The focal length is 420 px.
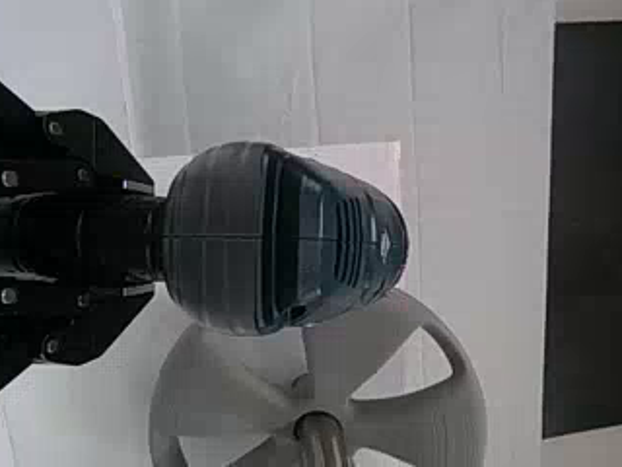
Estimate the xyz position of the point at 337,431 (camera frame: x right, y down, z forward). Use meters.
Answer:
(0.023, 0.168, 0.355)

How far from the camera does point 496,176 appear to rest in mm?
1047

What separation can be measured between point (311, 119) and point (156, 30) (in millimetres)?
375

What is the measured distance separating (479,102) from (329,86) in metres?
0.373

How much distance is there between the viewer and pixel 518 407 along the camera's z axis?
1146 millimetres

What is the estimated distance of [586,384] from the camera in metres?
1.223

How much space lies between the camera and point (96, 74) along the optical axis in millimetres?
860

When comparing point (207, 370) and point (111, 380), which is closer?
point (207, 370)

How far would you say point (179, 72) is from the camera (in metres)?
0.910

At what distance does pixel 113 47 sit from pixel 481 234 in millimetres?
936

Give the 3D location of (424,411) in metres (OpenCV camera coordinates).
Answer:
(0.092, 0.144, 0.335)

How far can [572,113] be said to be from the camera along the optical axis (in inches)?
41.87

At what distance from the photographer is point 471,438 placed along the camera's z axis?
33.5 centimetres

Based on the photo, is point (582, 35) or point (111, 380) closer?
point (111, 380)

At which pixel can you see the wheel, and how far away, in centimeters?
(426, 417), 33.5 centimeters

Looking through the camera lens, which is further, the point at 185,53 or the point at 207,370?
the point at 185,53

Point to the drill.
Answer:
[300, 238]

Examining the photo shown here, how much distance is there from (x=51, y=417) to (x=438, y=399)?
0.372 metres

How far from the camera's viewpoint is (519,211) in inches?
42.09
